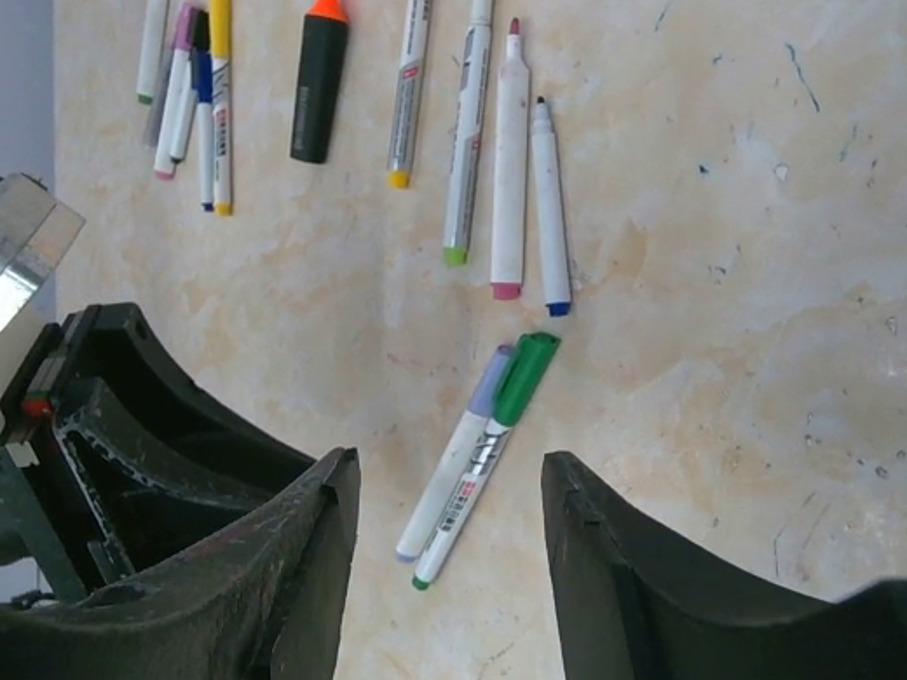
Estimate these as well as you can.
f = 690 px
The forward offset of the green cap at pixel (534, 347) from the gripper's fingertips along the gripper's pointing direction is 9.6 centimetres.
The horizontal offset in the image from the tool tip to the green cap at pixel (534, 347) is 2.9 centimetres to the right.
With the gripper as reference, the orange cap at pixel (325, 7) sits to the left.
The orange cap at pixel (325, 7) is at a depth of 34.7 centimetres.
Seen from the wrist camera, the blue cap at pixel (480, 407) is offset from the fingertips by 0.8 centimetres to the right.
